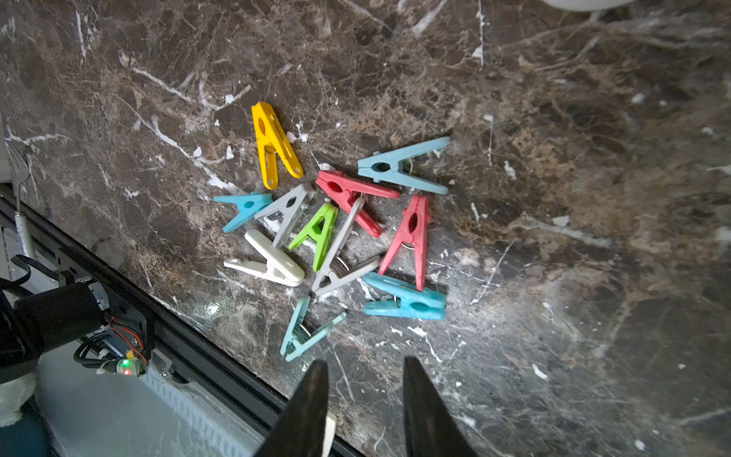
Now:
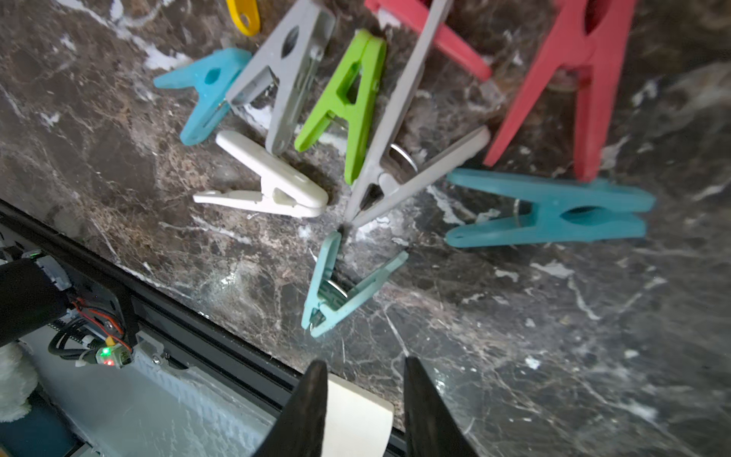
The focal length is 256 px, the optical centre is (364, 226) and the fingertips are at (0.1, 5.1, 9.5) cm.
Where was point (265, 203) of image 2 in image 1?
[267, 275]
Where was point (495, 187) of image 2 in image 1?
[382, 286]
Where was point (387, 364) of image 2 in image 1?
[333, 385]
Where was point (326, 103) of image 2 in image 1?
[307, 230]
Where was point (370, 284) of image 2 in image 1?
[324, 329]
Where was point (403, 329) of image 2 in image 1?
[344, 361]
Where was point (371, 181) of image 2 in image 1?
[325, 274]
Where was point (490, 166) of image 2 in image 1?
[382, 274]
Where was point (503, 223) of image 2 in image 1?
[388, 304]
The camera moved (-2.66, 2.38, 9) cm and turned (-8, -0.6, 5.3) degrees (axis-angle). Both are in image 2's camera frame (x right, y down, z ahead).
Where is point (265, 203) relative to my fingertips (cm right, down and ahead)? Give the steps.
Same point in image 1: (267, 275)
Lens distortion: small, but non-square pixels can throw off triangulation
Depth by eye ≈ 12.0 cm
Right of the camera = (x - centre x) * depth / focal length = (265 - 364) * 12.0 / 256 = -4.6 cm
Down from the camera = (y - centre y) * depth / focal length = (203 - 226) * 12.0 / 256 = -1.1 cm
From the fingertips = (right, down, depth) - fingertips = (-4.6, -1.1, 12.0) - (0.1, 5.1, 9.5) = (-4.7, -6.2, 2.5) cm
Would the fingertips close on that exact spot? no
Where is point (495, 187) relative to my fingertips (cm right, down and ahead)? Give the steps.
Same point in image 1: (382, 286)
Lens distortion: small
With the camera's turn undone = (382, 286) rotated by (8, 0.6, -5.3) degrees = (388, 247)
Disparity in x = 388 - 495 = -107 px
Pixels from centre = 388 - 364 = 24 px
Depth = (focal length * move right - pixels from centre * move ahead) / disparity = (256 * (-2.66) - 24 * 9) / (-107) = (-680.96 - 216) / (-107) = -896.96 / (-107) = 8.4 cm
Right of the camera = (x - centre x) * depth / focal length = (495 - 364) * 8.4 / 256 = 4.3 cm
Down from the camera = (y - centre y) * depth / focal length = (187 - 226) * 8.4 / 256 = -1.3 cm
From the fingertips = (right, down, depth) - fingertips = (4.3, -1.3, 8.4) - (0.1, 5.1, 9.5) = (4.2, -6.4, -1.1) cm
Would the fingertips close on that exact spot? no
